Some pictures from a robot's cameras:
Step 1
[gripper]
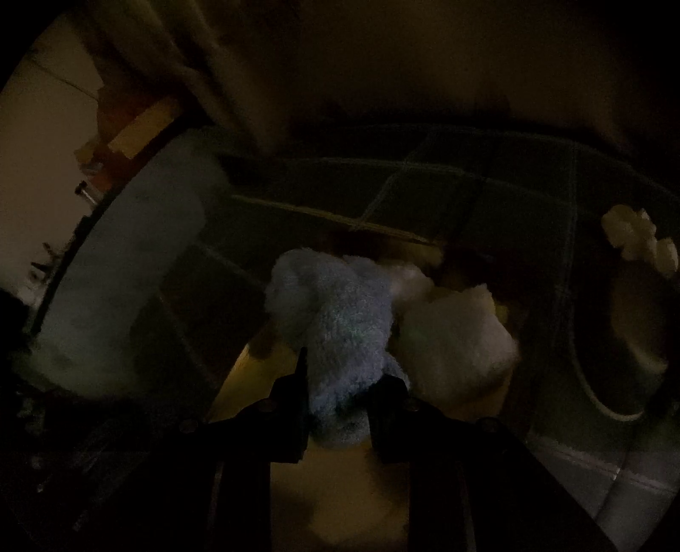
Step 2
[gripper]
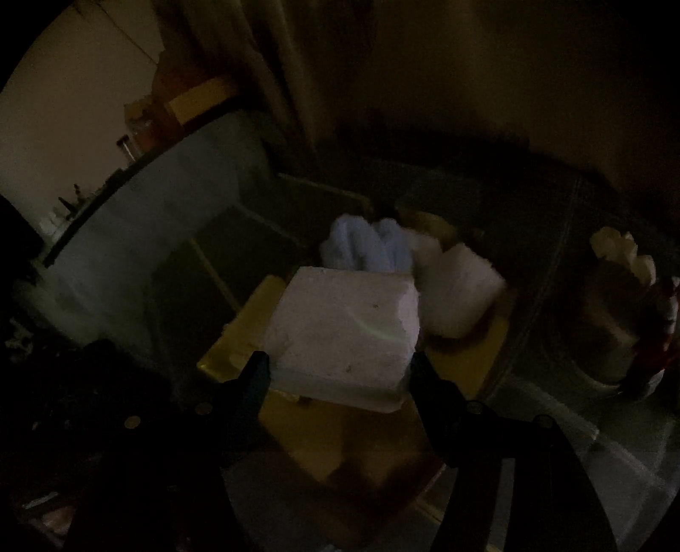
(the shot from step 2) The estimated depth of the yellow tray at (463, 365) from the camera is 176 millimeters.
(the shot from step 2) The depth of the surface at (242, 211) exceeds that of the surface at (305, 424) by 263 millimeters.
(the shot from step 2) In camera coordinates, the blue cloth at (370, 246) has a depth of 205 millimeters.
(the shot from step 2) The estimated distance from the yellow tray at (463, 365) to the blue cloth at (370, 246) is 117 millimeters.
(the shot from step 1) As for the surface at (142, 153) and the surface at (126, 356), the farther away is the surface at (142, 153).
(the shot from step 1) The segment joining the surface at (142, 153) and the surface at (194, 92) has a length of 331 millimeters.
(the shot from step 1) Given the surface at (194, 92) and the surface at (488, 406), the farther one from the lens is the surface at (194, 92).
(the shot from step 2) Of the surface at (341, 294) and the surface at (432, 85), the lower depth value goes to the surface at (341, 294).
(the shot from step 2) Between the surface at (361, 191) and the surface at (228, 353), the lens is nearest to the surface at (228, 353).
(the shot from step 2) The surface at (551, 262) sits 205 millimeters from the camera.
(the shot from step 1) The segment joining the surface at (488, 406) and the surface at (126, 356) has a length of 453 millimeters.
